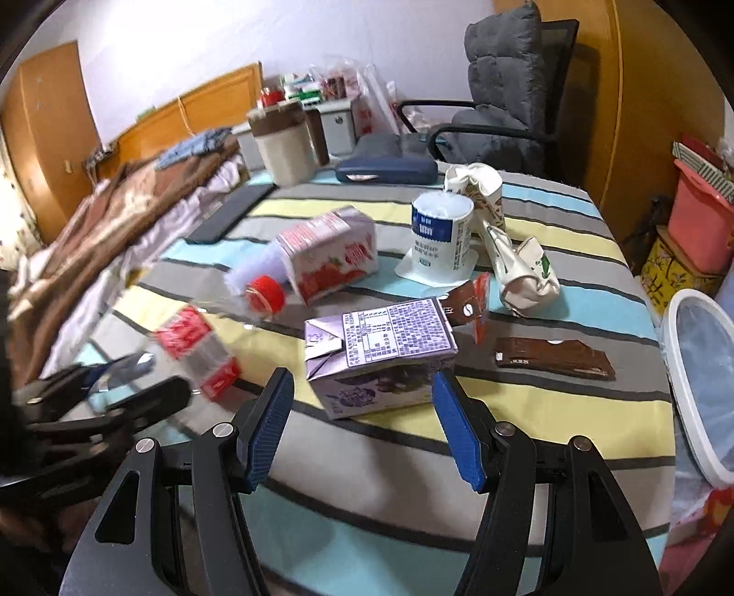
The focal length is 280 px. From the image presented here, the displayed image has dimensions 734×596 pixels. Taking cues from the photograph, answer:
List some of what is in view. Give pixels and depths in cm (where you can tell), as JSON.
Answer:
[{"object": "brown wrapper", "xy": [553, 358], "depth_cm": 14.6}, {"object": "crumpled paper cup", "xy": [525, 280], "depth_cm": 15.6}, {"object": "purple carton", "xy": [381, 353], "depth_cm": 12.1}, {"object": "blue-and-white cup", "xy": [438, 239], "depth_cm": 19.3}, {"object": "white trash bin", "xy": [702, 385]}, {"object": "pink carton", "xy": [330, 252], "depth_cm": 20.4}]

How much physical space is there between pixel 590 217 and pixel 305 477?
1.345 feet

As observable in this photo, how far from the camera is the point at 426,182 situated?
1.143 feet

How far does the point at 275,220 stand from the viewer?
33.2 cm

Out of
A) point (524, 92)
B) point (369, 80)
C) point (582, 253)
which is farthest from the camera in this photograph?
point (369, 80)

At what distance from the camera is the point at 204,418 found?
160 millimetres

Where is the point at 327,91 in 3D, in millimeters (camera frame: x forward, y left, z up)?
(753, 105, 714)

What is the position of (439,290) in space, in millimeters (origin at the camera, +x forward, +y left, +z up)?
(213, -62, 10)

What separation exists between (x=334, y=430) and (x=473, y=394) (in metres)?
0.083

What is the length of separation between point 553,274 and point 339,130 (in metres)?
0.766

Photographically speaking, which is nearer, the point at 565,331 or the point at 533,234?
the point at 565,331

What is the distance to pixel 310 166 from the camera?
405 millimetres

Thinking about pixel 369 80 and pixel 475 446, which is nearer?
pixel 475 446

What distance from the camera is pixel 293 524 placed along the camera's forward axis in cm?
11.1

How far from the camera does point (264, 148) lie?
1.190 ft

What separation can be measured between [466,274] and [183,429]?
24.5 cm

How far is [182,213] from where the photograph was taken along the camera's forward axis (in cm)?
65.7

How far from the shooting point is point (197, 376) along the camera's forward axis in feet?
0.447
